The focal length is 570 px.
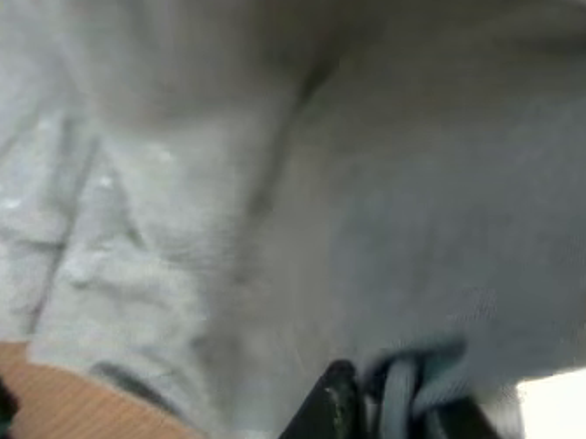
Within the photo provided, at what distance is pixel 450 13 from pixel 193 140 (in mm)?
98

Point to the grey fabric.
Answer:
(394, 399)

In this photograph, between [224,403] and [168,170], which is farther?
[224,403]

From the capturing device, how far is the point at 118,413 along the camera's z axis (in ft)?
0.955

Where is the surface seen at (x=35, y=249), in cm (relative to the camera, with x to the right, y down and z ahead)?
(-9.8, 1.1, 24.1)

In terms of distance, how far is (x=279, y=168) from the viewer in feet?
0.686

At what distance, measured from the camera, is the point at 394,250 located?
17.2cm

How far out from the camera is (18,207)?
0.772 ft

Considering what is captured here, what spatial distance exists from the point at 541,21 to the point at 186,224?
0.142m

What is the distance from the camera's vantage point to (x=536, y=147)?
15.8cm

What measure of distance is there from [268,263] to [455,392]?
0.145 meters

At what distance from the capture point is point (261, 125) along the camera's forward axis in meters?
0.205

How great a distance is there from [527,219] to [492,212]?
0.034 ft

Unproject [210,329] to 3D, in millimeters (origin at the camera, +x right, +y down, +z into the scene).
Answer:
(-31, 43, 236)

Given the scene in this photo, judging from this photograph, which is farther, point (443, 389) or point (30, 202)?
point (30, 202)

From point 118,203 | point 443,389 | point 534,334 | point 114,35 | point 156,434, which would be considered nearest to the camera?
point 443,389

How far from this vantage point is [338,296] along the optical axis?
7.41 inches

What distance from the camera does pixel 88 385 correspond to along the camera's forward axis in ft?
0.960
